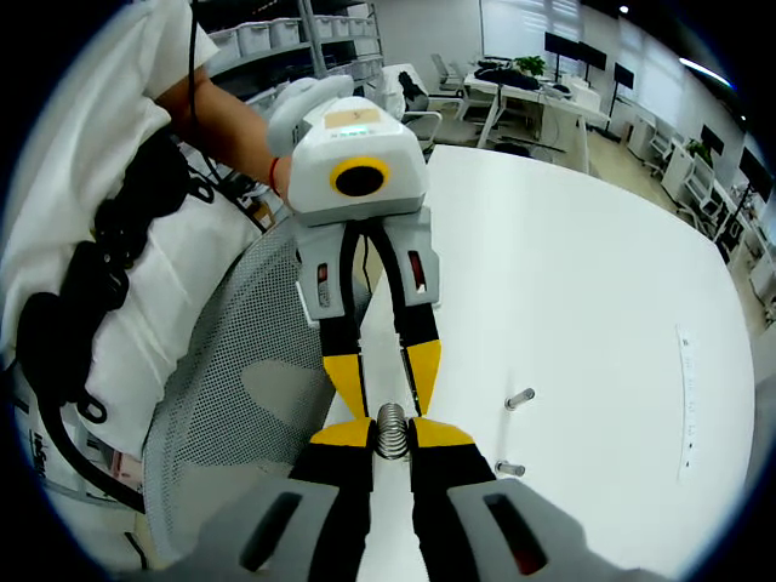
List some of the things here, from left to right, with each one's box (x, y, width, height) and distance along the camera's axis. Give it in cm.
- gray mesh chair: [143, 221, 190, 342], 25.2 cm
- white desk: [464, 73, 145, 79], 157.5 cm
- small metal cylinder: [495, 461, 30, 16], 20.3 cm
- small metal cylinder: [504, 388, 31, 23], 24.1 cm

